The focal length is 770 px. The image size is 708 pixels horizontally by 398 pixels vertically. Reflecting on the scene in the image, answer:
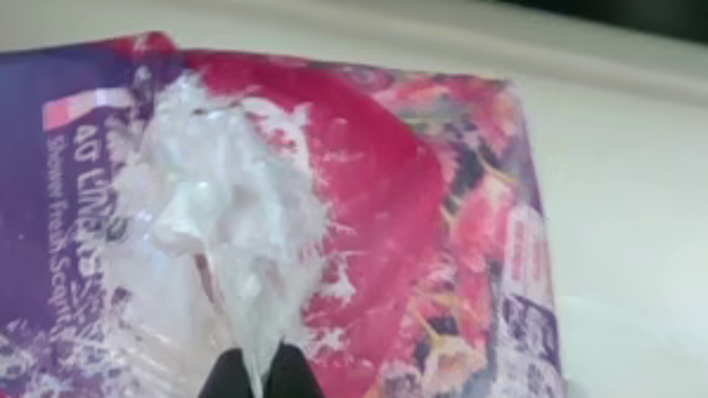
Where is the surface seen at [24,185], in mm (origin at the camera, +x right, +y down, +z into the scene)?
(-47, -2, 106)

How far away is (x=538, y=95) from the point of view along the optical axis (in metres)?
0.604

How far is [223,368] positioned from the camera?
0.088 meters

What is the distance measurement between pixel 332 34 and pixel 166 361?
488 mm

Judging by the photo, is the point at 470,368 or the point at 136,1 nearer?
the point at 470,368

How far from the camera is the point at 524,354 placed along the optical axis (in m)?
0.109

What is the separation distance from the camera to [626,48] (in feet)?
1.985

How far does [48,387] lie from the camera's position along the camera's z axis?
97 millimetres

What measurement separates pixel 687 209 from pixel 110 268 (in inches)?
25.89

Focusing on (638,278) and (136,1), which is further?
(638,278)

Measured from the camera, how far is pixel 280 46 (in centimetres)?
56.9

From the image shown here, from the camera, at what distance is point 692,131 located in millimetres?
633

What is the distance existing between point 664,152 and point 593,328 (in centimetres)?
19.9

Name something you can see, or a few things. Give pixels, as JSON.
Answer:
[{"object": "purple-and-red plastic packet", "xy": [216, 259]}]

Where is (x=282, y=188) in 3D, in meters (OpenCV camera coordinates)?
(-0.010, -0.002, 0.108)

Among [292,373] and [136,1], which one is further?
[136,1]

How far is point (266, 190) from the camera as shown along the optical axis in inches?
4.22
